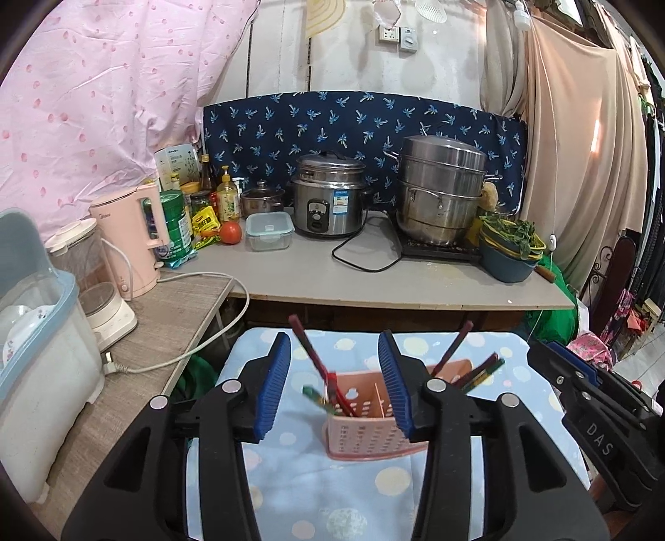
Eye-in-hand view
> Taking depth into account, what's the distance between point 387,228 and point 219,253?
61.8 centimetres
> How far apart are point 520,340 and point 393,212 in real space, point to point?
70.9 centimetres
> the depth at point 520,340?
49.4 centimetres
